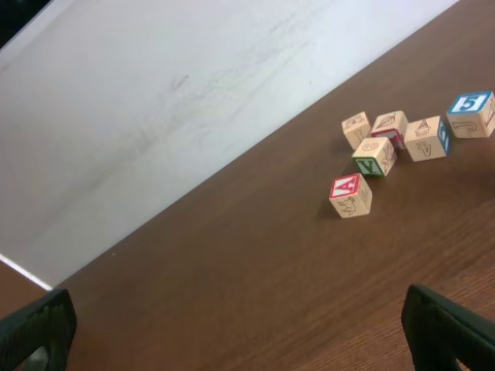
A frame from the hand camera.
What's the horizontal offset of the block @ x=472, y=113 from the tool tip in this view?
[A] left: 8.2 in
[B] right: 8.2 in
[B] right: 8.2 in
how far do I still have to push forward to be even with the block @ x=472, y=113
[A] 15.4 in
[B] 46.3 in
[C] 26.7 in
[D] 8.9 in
[D] 8.9 in
